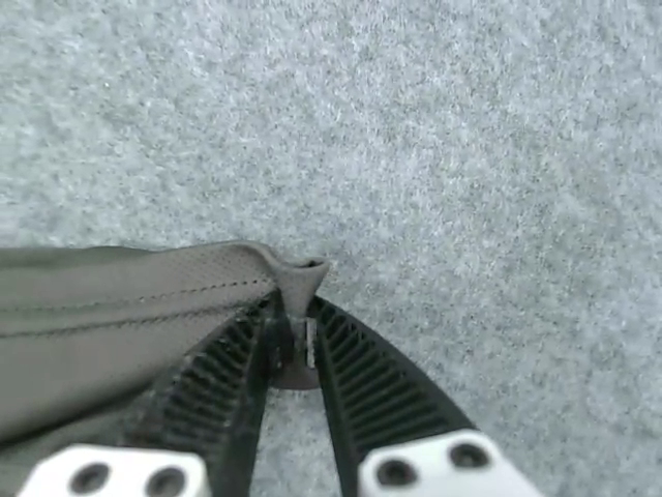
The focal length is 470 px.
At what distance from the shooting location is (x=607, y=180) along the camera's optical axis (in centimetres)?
17.3

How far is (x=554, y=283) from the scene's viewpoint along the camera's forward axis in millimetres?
169

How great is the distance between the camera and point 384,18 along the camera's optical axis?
15.8cm

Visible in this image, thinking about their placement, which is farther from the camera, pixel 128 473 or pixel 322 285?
pixel 322 285

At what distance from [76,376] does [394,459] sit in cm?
9.6

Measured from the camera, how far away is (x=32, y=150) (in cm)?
13.8

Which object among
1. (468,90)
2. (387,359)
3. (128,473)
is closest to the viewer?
(128,473)

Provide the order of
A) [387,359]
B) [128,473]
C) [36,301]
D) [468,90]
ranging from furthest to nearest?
[468,90], [36,301], [387,359], [128,473]

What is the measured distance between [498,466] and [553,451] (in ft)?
0.375

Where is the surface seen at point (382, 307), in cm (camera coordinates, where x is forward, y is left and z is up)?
(15.7, -1.9, -2.2)

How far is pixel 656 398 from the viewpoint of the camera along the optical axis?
0.575 ft

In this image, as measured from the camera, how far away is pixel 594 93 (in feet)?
0.567

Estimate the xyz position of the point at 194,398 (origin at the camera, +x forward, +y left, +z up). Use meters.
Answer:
(0.093, 0.026, -0.031)

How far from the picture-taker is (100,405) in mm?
134

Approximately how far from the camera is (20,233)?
137 mm

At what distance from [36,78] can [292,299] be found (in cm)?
10.0

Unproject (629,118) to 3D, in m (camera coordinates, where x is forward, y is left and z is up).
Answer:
(0.175, -0.113, 0.046)

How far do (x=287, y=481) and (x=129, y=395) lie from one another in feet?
0.186

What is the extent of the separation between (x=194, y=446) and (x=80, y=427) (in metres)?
0.071

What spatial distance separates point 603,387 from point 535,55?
12.2cm

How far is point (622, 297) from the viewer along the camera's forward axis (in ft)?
0.569

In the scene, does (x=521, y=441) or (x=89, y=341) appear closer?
(x=89, y=341)

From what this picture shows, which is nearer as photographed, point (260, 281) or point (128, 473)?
point (128, 473)
